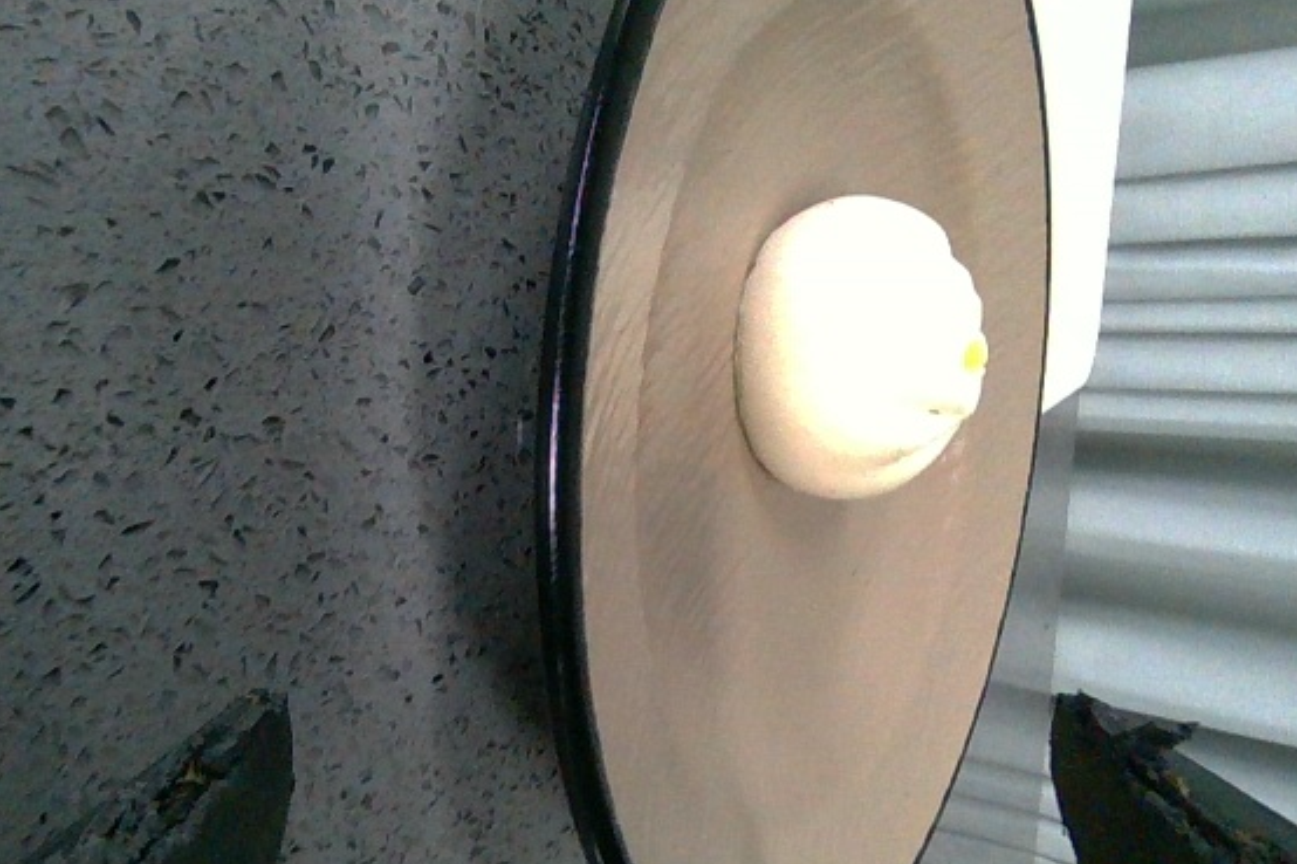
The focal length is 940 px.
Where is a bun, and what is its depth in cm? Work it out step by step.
Pixel: (858, 345)
Edges: (861, 195), (861, 497)
Size in pixels = 497 - 195 = 302 px
Actual size ~ 5.5 cm
Distance from the camera = focal length * actual size / size in pixels = 940 * 5.5 / 302 = 17.1 cm
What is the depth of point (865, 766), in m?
0.219
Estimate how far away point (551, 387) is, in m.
0.096
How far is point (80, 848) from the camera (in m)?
0.072
